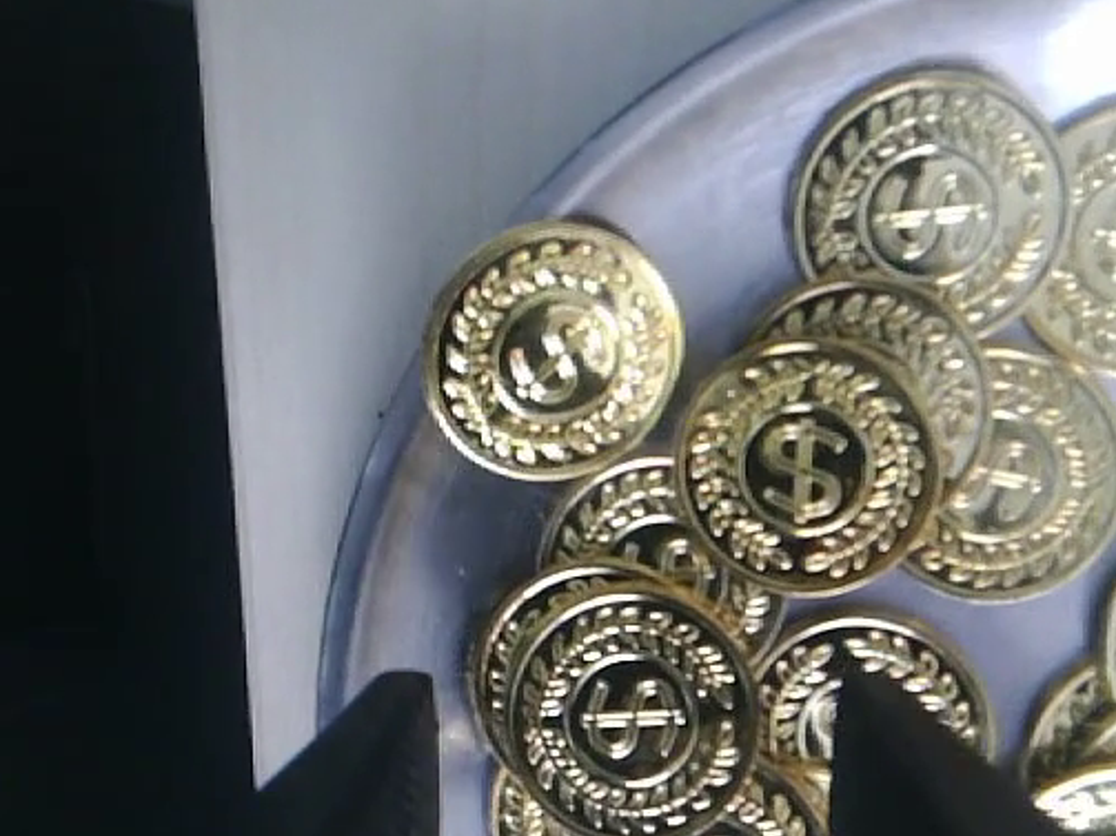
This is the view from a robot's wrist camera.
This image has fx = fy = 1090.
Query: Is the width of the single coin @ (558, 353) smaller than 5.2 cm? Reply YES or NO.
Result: YES
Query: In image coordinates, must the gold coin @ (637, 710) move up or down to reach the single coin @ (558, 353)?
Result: up
